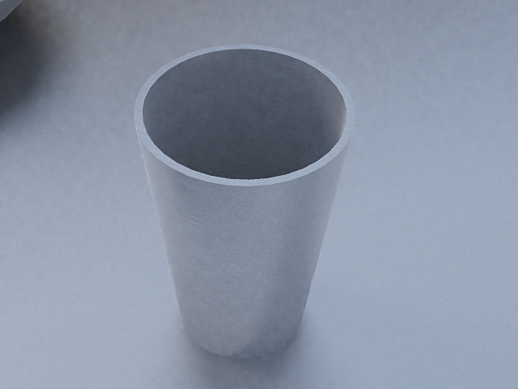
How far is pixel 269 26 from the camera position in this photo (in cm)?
54.1

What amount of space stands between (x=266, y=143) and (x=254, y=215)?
0.072 m

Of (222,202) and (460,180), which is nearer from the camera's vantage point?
(222,202)

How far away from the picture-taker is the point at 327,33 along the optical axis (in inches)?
21.15

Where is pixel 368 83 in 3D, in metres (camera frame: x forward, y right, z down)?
(0.502, 0.063, -0.064)

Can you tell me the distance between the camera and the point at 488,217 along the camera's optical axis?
428mm

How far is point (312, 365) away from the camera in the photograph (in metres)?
0.365

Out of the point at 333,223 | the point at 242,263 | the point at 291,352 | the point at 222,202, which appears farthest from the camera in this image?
the point at 333,223

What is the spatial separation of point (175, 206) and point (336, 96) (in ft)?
0.235

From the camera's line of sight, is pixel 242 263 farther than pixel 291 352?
No

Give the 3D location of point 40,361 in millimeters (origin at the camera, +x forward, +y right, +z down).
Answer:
(363, -92, 70)

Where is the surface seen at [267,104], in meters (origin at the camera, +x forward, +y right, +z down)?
(0.346, 0.003, -0.036)

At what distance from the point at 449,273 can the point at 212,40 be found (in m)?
0.216

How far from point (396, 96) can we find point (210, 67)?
0.189 meters

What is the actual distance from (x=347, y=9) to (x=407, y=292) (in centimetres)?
23.1

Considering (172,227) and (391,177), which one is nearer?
(172,227)

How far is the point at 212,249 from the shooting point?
1.011 feet

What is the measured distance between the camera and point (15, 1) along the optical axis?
48.9 centimetres

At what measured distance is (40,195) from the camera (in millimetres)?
432

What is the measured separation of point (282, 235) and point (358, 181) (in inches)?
5.86

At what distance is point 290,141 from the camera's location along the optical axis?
1.152ft

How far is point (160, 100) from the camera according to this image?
323 millimetres

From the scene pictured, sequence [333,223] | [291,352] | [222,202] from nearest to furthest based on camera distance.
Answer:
[222,202]
[291,352]
[333,223]
